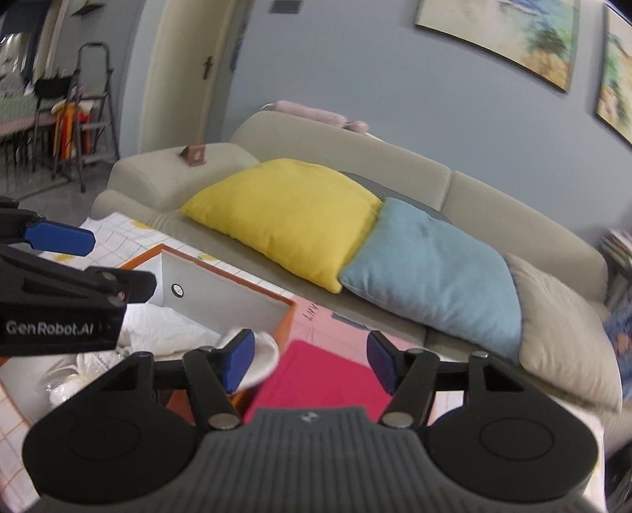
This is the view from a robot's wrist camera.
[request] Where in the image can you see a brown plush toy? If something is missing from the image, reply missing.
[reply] missing
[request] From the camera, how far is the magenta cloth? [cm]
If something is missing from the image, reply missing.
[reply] 25.5 cm
